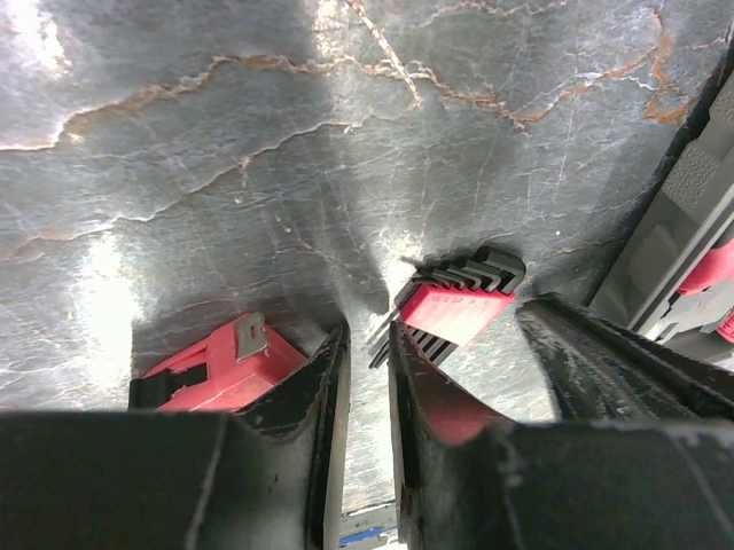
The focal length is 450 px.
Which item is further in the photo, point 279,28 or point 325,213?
point 325,213

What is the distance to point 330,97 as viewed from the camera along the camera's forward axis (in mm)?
89

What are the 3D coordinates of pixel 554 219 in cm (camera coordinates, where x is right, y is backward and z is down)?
(5.7, -14.2, -1.8)

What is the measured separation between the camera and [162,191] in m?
0.092

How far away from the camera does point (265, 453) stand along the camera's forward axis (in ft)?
0.143

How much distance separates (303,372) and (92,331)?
0.190 feet

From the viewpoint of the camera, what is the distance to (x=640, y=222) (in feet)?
0.509

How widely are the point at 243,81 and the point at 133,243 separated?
44 millimetres

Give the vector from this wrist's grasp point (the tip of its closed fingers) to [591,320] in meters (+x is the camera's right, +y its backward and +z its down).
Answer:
(0.078, -0.006, -0.004)

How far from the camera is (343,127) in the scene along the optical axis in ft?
0.311

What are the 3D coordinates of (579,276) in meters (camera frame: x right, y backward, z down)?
(0.080, -0.175, 0.000)

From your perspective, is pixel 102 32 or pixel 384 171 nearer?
pixel 102 32

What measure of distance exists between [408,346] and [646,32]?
93 millimetres

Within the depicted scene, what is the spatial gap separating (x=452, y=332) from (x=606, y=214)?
0.215 ft

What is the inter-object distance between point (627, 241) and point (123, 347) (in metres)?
0.172

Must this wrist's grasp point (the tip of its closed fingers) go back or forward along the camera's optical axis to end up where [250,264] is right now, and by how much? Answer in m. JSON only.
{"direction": "back", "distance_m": 0.035}

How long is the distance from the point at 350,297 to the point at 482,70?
0.237 feet

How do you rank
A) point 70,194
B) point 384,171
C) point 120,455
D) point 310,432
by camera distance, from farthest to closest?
point 384,171 > point 70,194 > point 310,432 > point 120,455

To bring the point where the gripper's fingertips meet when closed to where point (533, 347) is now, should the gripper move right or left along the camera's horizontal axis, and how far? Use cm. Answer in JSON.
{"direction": "right", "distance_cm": 6.2}

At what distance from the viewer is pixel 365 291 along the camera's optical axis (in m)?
0.138

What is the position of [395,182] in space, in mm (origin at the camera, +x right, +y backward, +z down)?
(5, -110, -23)

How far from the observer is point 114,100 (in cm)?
7.7

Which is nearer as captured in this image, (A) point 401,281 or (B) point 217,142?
(B) point 217,142

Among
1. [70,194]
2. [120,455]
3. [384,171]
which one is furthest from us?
[384,171]

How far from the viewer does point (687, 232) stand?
131mm

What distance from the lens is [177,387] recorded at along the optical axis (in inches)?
4.70

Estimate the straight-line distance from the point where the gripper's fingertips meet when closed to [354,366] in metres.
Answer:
0.024
